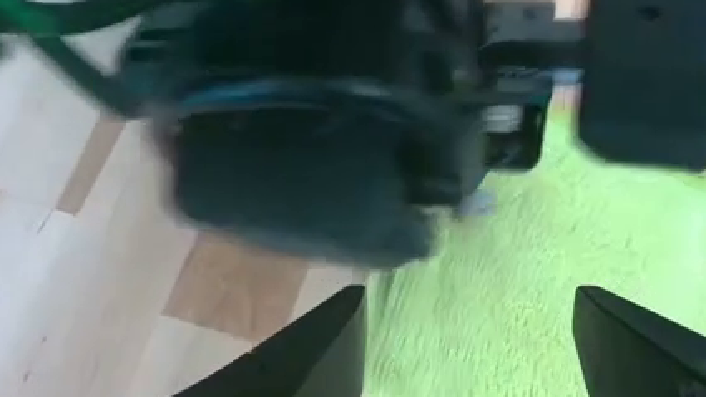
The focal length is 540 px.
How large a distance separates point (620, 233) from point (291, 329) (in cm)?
21.2

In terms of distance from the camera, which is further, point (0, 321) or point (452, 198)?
point (0, 321)

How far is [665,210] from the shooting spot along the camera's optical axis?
0.25m

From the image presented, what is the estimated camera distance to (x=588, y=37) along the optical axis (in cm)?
14.2

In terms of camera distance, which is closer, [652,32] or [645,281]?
[652,32]

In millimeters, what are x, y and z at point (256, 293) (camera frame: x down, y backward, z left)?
(38, -219, 37)

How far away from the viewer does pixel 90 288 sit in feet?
0.70

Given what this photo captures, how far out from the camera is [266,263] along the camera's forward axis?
223 mm

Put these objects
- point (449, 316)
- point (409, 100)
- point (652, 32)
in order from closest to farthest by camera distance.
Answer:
point (409, 100) < point (652, 32) < point (449, 316)

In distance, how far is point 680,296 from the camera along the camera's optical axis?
0.782 feet

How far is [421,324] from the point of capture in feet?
0.73

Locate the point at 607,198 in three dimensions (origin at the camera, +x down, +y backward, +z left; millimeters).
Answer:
(0, -251, -124)

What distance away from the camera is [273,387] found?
6.5 cm

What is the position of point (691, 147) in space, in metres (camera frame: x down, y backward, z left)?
(-0.014, -0.132, -0.089)

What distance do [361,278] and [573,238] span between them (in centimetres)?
10.2

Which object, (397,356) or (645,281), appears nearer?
(397,356)

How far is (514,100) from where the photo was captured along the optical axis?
0.16m

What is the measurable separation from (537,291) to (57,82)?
0.22 metres

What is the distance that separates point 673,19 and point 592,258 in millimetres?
131

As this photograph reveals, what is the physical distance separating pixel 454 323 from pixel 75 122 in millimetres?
175

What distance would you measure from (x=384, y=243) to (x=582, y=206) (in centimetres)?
16.6

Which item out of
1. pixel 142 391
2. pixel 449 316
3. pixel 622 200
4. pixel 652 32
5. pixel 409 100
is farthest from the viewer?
pixel 622 200

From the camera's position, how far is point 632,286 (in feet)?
0.78
